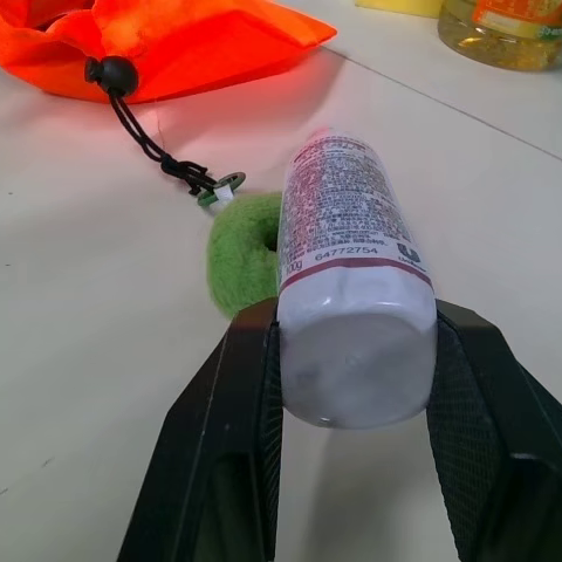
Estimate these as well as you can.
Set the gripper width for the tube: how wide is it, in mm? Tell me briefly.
28 millimeters

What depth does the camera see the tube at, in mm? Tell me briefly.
Estimated at 89 millimeters.

